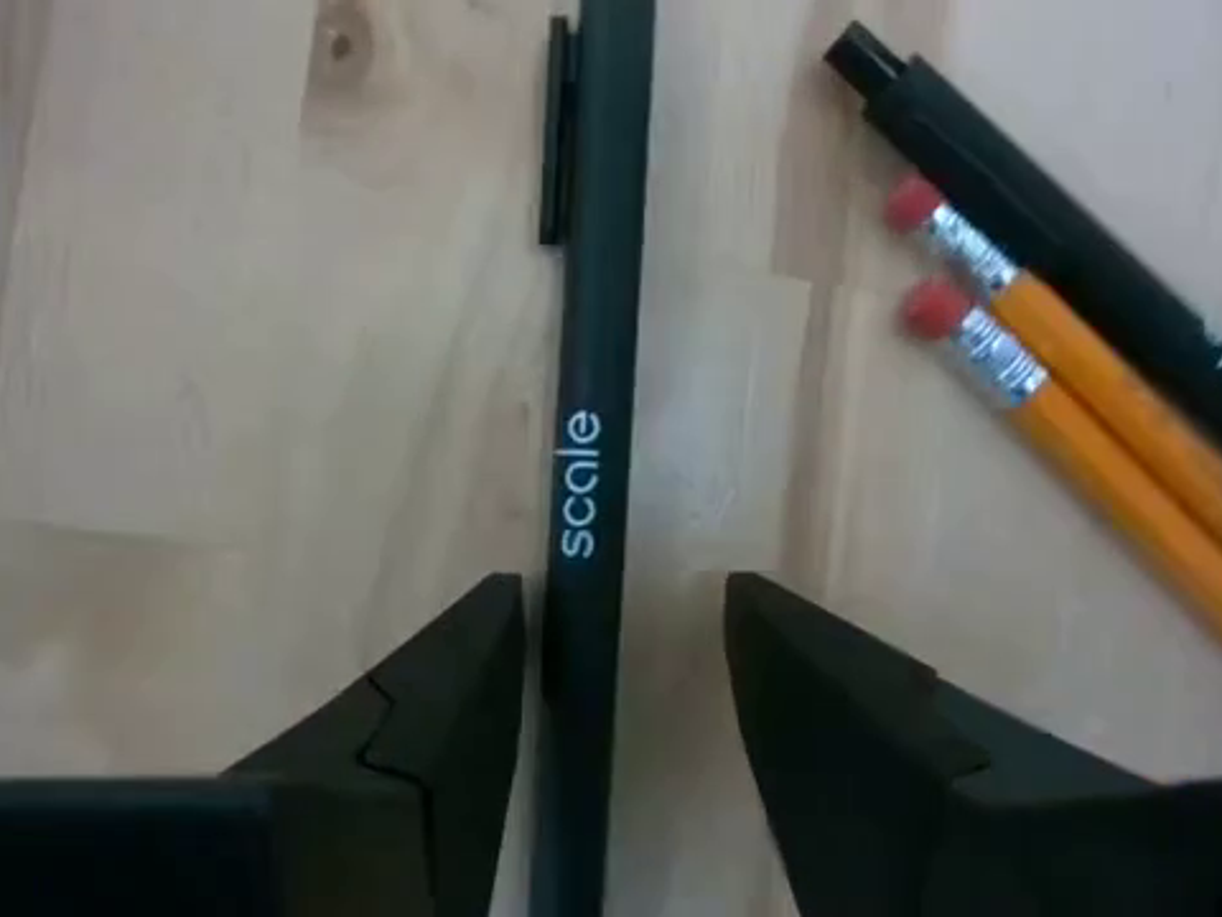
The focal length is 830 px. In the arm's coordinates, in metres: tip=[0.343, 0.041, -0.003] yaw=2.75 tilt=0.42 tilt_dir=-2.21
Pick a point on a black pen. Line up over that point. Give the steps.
Black pen: at (591, 383)
Where the gripper would land: (625, 610)
Offset right in the picture: about -0.006 m
Offset up in the picture: about 0.029 m
Picture right, in the arm's axes = (cos(yaw), sin(yaw)) = (cos(2.75), sin(2.75)) = (-0.924, 0.382)
Picture up, in the arm's axes = (-sin(yaw), cos(yaw)) = (-0.382, -0.924)
Move = offset right * picture right + offset up * picture up = -0.006 * (-0.924, 0.382) + 0.029 * (-0.382, -0.924) = (-0.006, -0.029) m
Target = tip + move = (0.343, 0.041) + (-0.006, -0.029) = (0.337, 0.012) m
Distance to move = sqrt((-0.006)^2 + (-0.029)^2) = 0.030 m
Already lined up (within 0.02 m)? 0.030 >= 0.02, so no
